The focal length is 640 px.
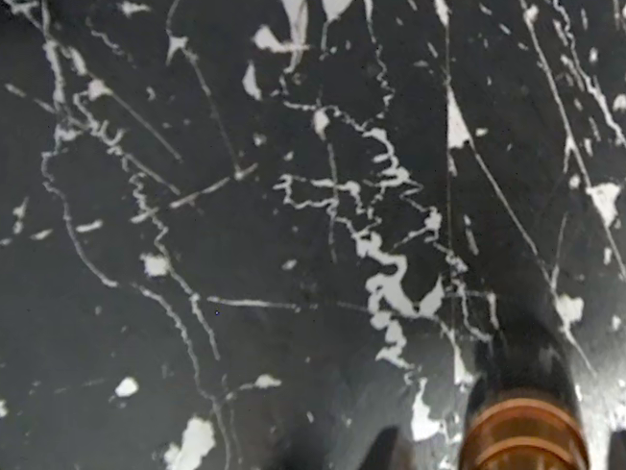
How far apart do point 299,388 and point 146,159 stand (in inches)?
2.04

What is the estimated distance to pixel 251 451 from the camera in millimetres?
149

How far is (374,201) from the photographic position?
13.0cm

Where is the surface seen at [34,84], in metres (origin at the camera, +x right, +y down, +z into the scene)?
(-0.051, -0.029, 0.145)

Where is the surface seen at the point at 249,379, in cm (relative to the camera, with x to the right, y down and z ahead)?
(-1.0, 2.5, 14.6)

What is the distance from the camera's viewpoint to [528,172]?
0.119 m

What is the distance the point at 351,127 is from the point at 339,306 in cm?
3.3

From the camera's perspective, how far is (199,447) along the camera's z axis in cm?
15.2

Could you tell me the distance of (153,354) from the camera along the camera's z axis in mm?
150

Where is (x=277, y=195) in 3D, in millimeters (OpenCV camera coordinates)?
(-6, -8, 135)

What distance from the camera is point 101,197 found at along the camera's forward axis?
146mm

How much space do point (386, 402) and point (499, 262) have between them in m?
0.035

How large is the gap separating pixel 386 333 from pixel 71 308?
0.063 metres

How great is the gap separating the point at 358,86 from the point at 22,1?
6.7 centimetres

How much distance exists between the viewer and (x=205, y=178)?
0.456 ft

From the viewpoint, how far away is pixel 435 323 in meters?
0.131

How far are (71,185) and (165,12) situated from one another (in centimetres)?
3.7

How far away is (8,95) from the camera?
14.8 centimetres
